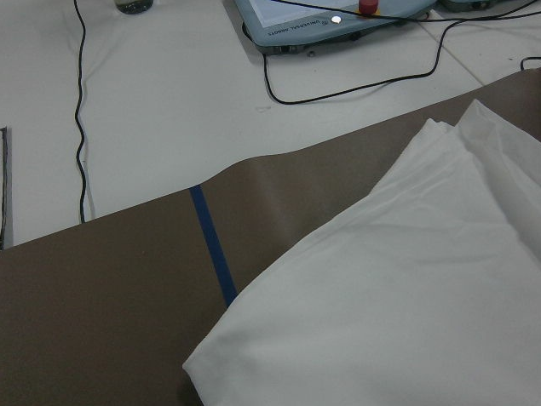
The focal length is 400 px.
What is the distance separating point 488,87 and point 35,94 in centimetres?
61.3

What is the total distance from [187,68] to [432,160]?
16.29 inches

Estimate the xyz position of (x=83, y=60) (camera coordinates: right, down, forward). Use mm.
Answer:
(-304, -232, 643)

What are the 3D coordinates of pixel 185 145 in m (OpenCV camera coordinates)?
(-0.112, -0.076, 0.522)

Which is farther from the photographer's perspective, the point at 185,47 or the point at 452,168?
the point at 185,47

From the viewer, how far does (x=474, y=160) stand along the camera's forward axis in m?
0.340

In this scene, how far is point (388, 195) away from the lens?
32.1 centimetres

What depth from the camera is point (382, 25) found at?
0.625 metres

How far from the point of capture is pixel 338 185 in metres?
0.340

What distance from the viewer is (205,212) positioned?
0.333 meters

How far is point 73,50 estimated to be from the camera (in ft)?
2.166

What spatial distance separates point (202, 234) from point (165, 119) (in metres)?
0.284

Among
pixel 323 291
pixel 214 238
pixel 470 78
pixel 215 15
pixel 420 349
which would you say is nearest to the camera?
pixel 420 349

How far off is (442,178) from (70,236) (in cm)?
31.6

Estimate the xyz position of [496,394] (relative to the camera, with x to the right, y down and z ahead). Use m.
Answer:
(0.139, 0.118, 0.241)

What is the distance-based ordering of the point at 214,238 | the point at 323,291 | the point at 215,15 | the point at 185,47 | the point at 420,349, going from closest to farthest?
the point at 420,349
the point at 323,291
the point at 214,238
the point at 185,47
the point at 215,15

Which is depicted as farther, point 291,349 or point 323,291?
point 323,291

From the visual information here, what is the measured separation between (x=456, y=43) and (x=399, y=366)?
0.520m

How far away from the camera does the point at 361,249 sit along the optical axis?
303 mm

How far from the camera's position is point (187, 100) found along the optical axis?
57.1 cm

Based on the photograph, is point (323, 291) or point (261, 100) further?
point (261, 100)

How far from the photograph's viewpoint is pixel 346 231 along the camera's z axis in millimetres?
307
